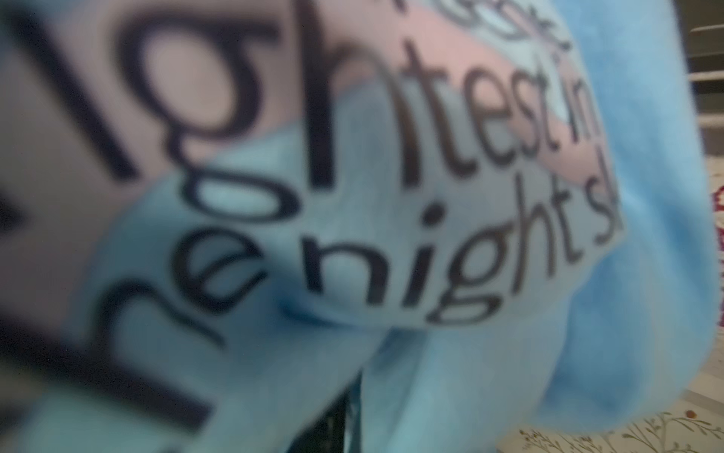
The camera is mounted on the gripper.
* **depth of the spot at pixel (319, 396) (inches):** 3.3
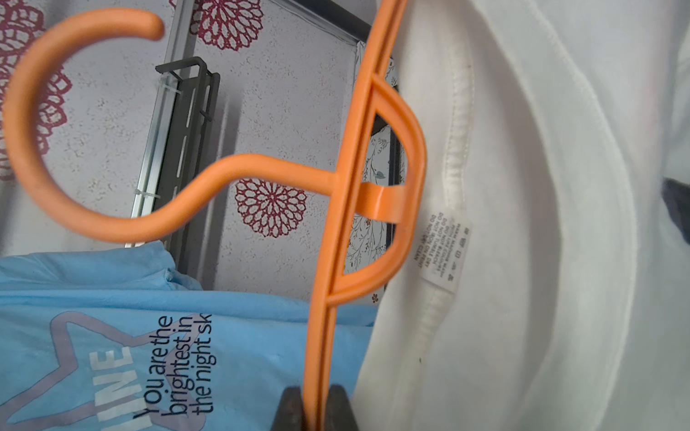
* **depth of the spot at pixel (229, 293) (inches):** 13.9
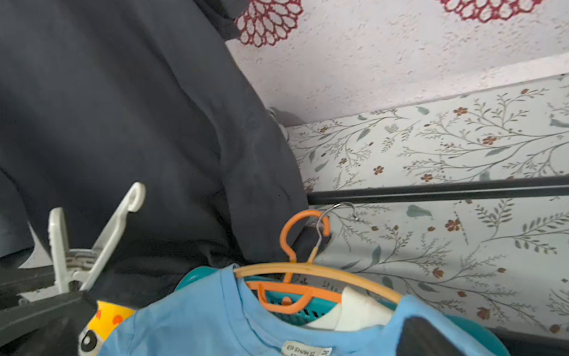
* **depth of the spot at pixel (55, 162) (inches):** 15.3
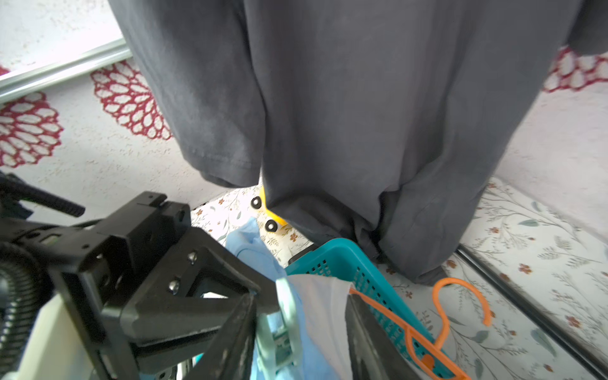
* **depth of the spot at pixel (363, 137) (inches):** 9.7
